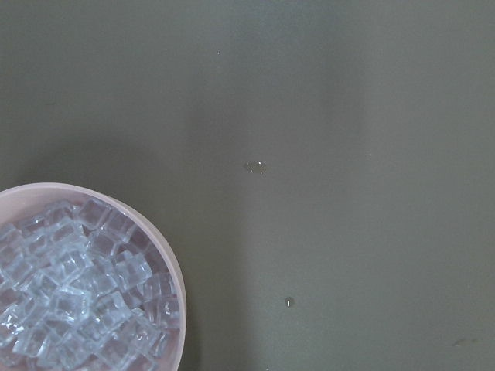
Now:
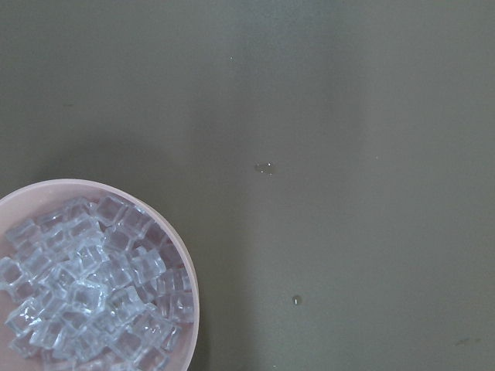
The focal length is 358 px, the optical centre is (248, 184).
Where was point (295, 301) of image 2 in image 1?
[287, 302]
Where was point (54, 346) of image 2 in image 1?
[38, 354]
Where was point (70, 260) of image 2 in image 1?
[53, 266]
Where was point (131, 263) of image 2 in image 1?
[115, 269]
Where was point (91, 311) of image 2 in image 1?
[74, 319]
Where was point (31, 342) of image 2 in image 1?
[14, 351]
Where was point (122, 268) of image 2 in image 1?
[107, 273]
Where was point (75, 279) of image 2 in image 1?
[58, 286]
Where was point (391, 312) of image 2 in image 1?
[386, 313]
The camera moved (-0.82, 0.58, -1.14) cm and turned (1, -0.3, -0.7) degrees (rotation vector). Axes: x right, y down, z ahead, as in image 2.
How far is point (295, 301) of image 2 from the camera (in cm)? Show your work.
Same point in image 1: (287, 302)
Lens distortion: small
With the camera's turn undone = (287, 302) rotated by (-1, 0.3, 0.7) degrees = (288, 310)
Disparity in y = 310 - 301 = 9 px, too small to triangulate
Estimated depth ≈ 35.7 cm
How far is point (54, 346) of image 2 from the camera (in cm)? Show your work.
Same point in image 1: (38, 354)
Lens distortion: small
With the camera's turn undone = (38, 354) rotated by (-1, 0.3, 0.7) degrees = (37, 359)
Disparity in x = 37 - 54 = -17 px
Pixels from centre = 37 - 248 = -211 px
Depth = (focal length * move right - pixels from centre * move ahead) / disparity = (358 * (-0.82) - (-211) * (-1.14)) / (-17) = (-293.56 - 240.54) / (-17) = -534.1 / (-17) = 31.4 cm
